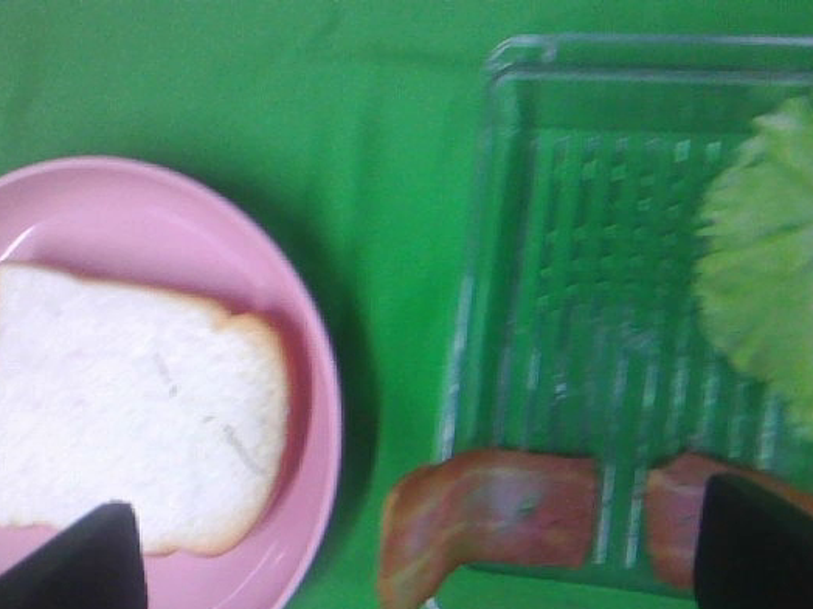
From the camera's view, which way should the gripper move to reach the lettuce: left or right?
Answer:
right
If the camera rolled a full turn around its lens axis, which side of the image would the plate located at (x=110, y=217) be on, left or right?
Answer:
left
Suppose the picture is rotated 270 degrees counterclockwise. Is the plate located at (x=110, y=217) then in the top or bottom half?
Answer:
top
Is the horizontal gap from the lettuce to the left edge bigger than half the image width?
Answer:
yes
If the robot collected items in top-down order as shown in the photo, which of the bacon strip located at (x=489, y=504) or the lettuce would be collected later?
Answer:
the bacon strip
